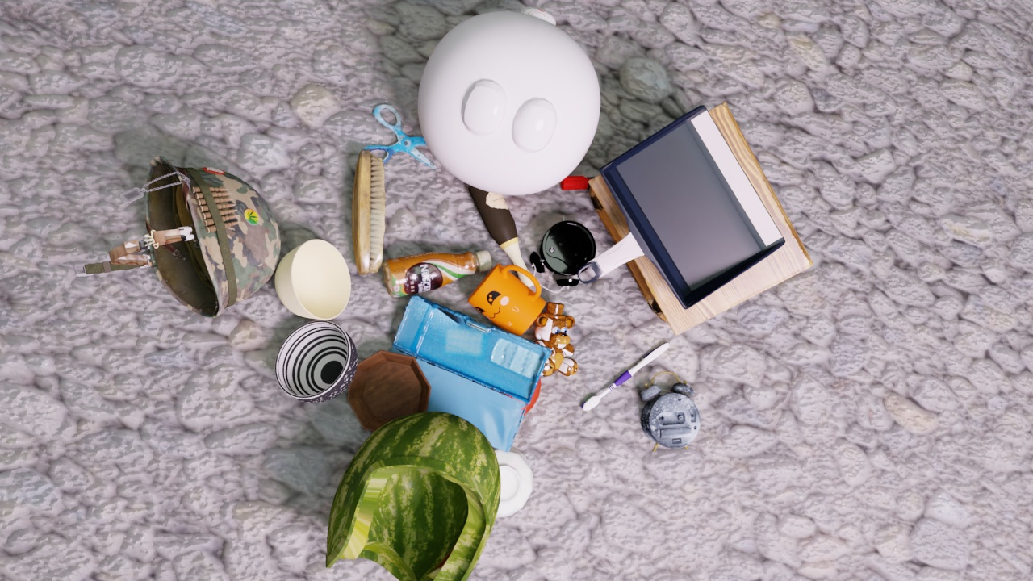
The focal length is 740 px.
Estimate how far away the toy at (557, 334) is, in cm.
117.1
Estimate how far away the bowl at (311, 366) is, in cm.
108.7
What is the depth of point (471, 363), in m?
1.109
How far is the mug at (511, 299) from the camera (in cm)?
114.3
